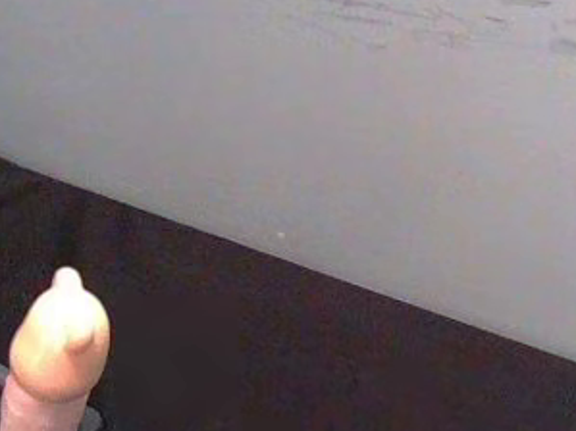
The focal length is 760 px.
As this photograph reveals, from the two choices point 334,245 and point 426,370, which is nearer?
point 426,370

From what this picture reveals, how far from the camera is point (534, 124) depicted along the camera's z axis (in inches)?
14.73

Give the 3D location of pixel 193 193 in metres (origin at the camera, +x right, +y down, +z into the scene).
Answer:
(-0.059, -0.013, 0.495)

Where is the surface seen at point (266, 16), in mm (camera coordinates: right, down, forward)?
(-11, -108, 423)

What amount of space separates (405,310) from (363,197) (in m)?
0.07

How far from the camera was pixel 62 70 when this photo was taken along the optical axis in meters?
0.51

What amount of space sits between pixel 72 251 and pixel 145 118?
0.319 feet

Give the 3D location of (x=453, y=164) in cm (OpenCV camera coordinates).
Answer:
(8.9, -2.7, 40.3)

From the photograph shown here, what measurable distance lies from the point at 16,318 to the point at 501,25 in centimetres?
28.1

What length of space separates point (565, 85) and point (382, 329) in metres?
0.16

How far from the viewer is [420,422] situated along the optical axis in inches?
13.72

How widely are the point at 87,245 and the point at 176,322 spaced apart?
0.300 feet

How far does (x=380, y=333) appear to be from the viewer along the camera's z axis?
404 millimetres

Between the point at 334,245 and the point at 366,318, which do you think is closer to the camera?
the point at 366,318

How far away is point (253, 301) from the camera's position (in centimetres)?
42.3

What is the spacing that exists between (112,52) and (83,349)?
1.213 feet

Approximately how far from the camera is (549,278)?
1.314 ft

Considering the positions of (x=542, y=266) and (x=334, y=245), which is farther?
(x=334, y=245)

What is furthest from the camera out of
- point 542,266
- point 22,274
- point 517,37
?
point 22,274

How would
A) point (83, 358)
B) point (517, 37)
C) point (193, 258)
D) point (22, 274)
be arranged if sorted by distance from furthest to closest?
point (193, 258) → point (22, 274) → point (517, 37) → point (83, 358)

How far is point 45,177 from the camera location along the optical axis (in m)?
0.53

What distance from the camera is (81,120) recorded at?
51.5 centimetres

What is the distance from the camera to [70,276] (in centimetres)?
15.2
